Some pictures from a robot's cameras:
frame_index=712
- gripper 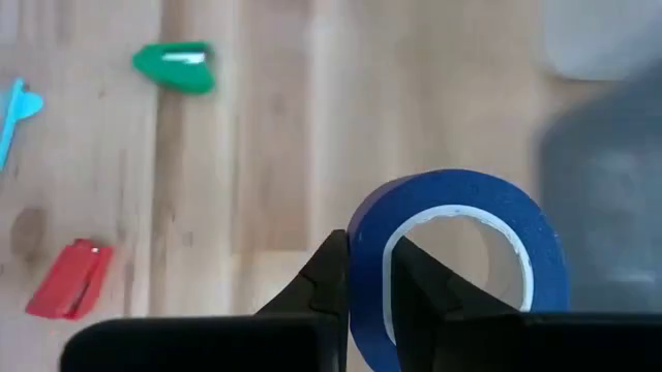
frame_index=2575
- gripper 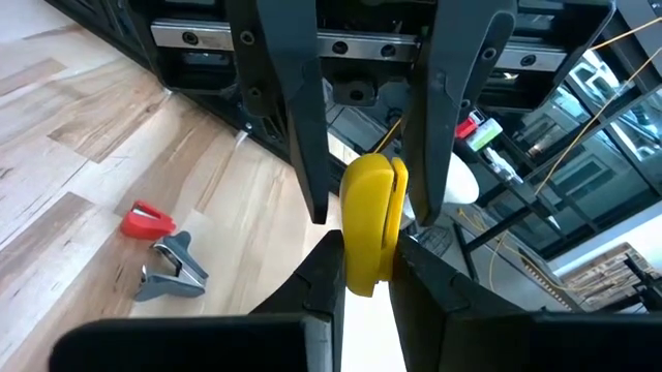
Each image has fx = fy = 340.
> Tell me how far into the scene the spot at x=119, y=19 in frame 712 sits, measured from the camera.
approximately 18.9cm
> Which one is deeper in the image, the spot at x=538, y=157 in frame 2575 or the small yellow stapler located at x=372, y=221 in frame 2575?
the spot at x=538, y=157 in frame 2575
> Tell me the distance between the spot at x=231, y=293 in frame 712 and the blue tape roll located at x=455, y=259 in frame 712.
approximately 12.8cm
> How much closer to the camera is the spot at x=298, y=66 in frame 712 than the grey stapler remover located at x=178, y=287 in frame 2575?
6.4cm
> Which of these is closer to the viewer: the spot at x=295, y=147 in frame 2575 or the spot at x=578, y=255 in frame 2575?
the spot at x=295, y=147 in frame 2575
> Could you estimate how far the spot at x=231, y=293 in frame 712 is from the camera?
approximately 18.6cm
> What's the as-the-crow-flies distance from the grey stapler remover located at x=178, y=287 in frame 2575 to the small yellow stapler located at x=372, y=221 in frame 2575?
approximately 22.5cm
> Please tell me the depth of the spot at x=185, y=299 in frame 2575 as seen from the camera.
approximately 27.1cm
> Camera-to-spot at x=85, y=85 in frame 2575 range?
approximately 34.2cm
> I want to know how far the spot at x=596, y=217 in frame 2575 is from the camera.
approximately 391.9cm
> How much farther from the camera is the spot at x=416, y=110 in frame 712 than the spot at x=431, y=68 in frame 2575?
8.5cm
